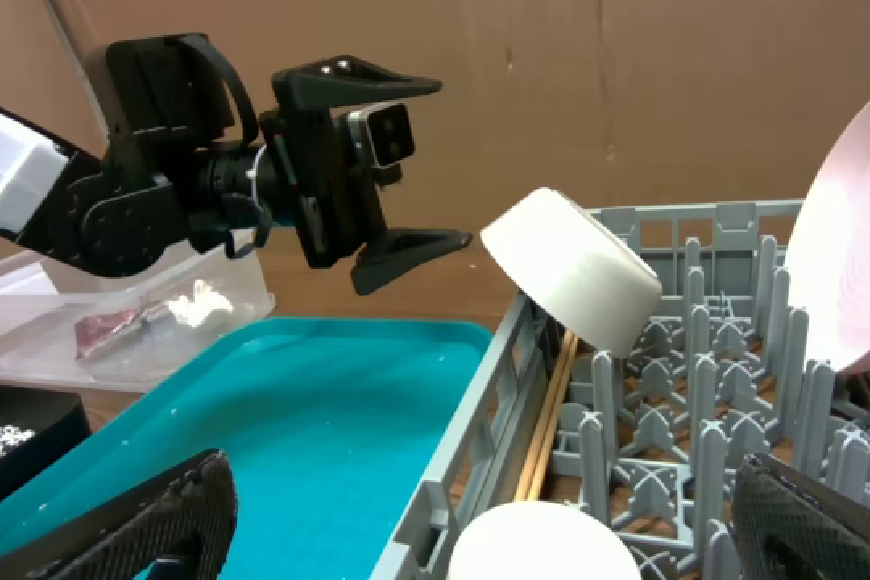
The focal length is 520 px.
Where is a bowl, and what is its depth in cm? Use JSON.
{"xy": [575, 266], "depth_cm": 27.2}
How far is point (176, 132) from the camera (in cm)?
32.3
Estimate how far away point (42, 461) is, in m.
0.39
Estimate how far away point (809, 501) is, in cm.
7.4
